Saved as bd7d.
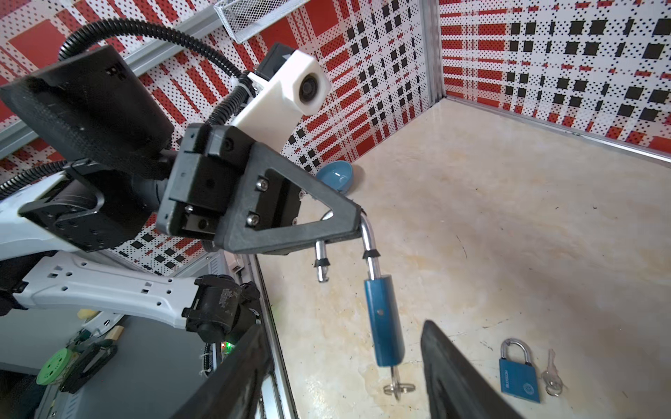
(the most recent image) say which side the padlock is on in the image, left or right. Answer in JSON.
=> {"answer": "right"}
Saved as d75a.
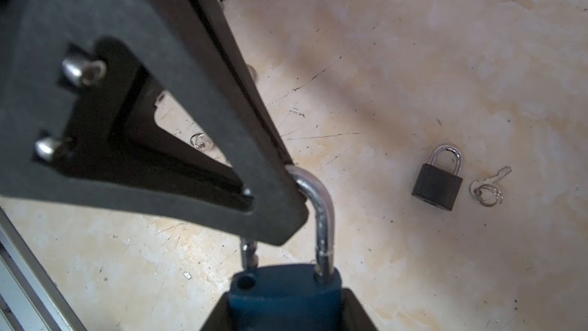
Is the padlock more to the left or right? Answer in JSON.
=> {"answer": "right"}
